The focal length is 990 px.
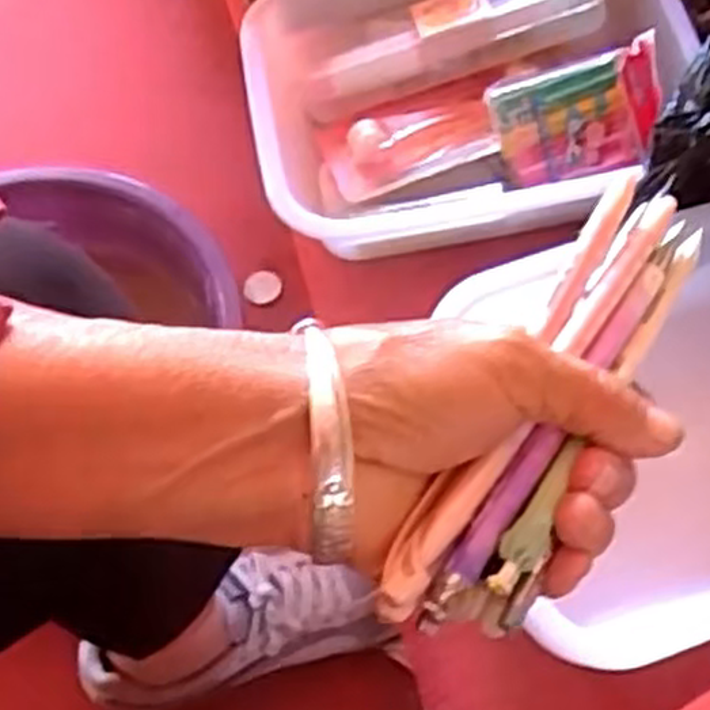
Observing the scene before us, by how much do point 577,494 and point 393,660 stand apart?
49.0cm

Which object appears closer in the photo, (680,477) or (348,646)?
(680,477)

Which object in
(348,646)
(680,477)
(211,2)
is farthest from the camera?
(211,2)

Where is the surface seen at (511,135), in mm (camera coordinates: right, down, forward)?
(100, -140, 623)

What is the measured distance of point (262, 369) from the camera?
0.839 ft

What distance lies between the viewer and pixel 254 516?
0.256 meters

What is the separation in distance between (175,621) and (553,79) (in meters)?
0.390

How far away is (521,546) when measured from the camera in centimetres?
25.2

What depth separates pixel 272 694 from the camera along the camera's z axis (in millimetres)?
715

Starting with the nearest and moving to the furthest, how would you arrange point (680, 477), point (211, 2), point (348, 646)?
point (680, 477), point (348, 646), point (211, 2)

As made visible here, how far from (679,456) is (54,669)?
438 millimetres

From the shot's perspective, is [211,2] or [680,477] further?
[211,2]

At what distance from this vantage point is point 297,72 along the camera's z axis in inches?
28.07

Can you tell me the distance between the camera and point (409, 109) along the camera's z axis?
2.202 ft

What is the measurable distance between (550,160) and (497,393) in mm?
413

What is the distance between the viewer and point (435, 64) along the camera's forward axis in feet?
2.211

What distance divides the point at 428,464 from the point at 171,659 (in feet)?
1.426

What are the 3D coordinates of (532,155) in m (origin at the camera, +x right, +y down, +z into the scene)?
(0.115, -0.129, 0.631)

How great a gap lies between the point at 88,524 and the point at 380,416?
0.085 metres

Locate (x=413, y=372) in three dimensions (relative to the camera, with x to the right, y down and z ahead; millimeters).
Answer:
(15, 4, 248)

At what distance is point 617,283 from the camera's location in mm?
283

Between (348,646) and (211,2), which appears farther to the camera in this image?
(211,2)

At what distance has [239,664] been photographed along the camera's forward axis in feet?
2.100
